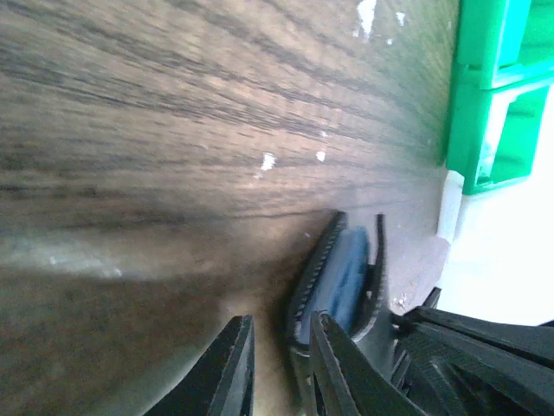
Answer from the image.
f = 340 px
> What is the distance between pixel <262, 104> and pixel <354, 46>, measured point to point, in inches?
The distance is about 2.3 in.
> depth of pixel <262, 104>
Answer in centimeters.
The camera is 9.0 cm from pixel <262, 104>.
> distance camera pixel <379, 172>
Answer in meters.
0.188 m.
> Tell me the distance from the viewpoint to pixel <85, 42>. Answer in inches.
The depth is 2.0 in.
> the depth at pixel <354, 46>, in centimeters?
12.7 cm from the camera.
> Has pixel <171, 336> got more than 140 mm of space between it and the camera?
nope
